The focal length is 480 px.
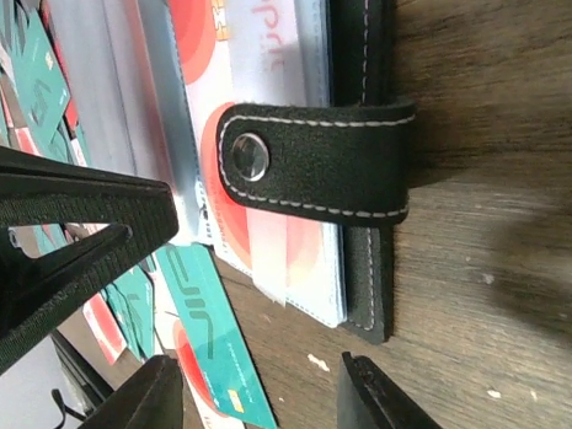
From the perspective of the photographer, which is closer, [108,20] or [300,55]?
[300,55]

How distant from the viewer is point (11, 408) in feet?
2.360

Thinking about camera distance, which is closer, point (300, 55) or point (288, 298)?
point (300, 55)

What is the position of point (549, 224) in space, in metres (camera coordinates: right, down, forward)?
(0.045, 0.002, 0.084)

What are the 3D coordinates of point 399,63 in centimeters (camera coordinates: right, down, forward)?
(2.2, -3.0, 9.5)

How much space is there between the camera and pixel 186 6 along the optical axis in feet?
0.421

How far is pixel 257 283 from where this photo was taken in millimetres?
146

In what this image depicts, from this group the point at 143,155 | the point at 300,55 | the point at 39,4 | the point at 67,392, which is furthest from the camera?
the point at 67,392

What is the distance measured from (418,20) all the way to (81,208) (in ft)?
0.324

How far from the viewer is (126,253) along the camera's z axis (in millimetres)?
145

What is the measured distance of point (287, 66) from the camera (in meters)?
0.106

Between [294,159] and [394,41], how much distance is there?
0.100 ft

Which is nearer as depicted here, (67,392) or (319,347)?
(319,347)

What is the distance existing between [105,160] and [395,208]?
133mm

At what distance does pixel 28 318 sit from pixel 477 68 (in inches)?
5.22

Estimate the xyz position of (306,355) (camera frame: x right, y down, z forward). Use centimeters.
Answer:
(0.7, 4.7, 15.9)

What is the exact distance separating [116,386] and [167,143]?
36.3cm

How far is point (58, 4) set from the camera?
0.164 meters

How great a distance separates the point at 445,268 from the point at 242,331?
10.6 cm

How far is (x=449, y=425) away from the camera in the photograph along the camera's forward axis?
11.9 centimetres

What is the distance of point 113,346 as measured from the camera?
367 millimetres

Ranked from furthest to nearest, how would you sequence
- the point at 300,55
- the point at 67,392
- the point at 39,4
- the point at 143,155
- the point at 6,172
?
the point at 67,392
the point at 39,4
the point at 143,155
the point at 6,172
the point at 300,55

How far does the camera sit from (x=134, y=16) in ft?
0.469
